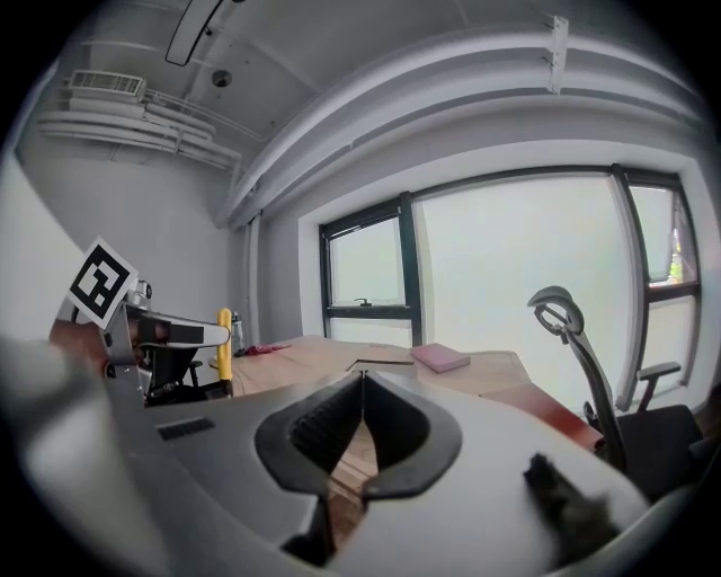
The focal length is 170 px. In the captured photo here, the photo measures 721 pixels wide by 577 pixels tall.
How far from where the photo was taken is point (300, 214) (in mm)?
1482

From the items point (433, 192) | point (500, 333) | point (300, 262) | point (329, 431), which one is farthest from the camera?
point (300, 262)

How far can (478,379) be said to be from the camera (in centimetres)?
46.1

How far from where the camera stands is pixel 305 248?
1.543 m

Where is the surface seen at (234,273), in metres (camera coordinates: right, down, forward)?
(-1.663, -0.183, 1.893)

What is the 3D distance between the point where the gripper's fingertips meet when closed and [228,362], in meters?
0.187

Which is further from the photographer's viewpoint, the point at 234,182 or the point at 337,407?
the point at 234,182

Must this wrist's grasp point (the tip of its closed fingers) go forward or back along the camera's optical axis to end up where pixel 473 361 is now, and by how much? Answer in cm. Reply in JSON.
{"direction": "forward", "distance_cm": 49.3}

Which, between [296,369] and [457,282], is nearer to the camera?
[296,369]

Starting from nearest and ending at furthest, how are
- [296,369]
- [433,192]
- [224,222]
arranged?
1. [296,369]
2. [433,192]
3. [224,222]

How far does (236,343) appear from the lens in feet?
2.760

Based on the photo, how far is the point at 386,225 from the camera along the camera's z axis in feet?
4.483

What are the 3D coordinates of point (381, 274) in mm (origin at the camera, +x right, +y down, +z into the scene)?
(150, -109, 1415)

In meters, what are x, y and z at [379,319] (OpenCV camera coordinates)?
(0.128, 0.262, 1.367)

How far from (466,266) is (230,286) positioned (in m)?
2.521

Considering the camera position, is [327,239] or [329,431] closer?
[329,431]

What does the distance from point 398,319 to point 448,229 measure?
29.97 inches

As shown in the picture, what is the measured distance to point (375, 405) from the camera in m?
0.089

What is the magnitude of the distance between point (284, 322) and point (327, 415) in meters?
1.757

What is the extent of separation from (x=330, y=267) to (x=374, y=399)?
1656mm

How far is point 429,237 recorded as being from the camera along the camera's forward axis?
1194 millimetres

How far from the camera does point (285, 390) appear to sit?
0.071 m

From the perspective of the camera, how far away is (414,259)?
115.4cm

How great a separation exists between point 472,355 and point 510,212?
0.973m

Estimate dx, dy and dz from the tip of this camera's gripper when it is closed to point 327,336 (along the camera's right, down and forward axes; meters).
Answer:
(-0.355, 0.437, 1.539)

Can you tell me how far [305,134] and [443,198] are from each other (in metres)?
1.113

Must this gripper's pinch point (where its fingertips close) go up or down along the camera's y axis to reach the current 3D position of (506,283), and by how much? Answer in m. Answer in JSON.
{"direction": "up", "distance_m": 0.079}
